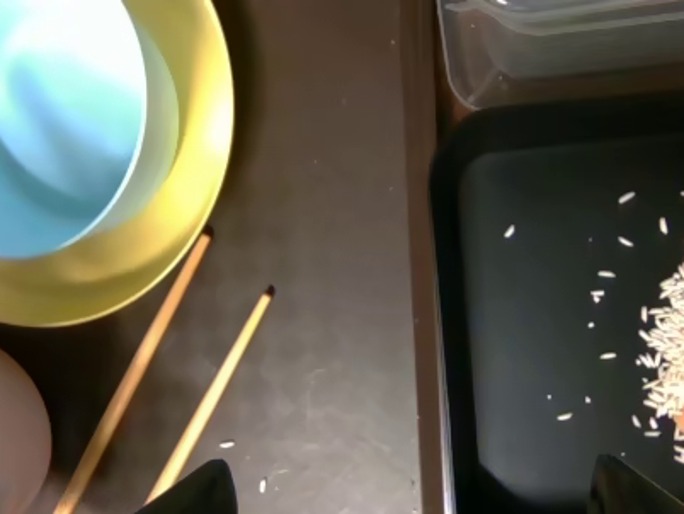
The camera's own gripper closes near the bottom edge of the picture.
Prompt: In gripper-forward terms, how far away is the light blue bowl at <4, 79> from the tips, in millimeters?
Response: About 190 mm.

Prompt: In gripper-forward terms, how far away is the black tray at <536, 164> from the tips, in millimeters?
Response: About 158 mm.

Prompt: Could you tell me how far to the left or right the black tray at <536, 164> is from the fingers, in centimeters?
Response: Right by 5.4 cm.

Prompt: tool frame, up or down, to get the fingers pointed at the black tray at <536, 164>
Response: Up.

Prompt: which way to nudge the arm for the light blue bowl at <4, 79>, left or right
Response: Left.

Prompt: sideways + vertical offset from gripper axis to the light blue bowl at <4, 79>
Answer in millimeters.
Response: Left by 179 mm, up by 61 mm.

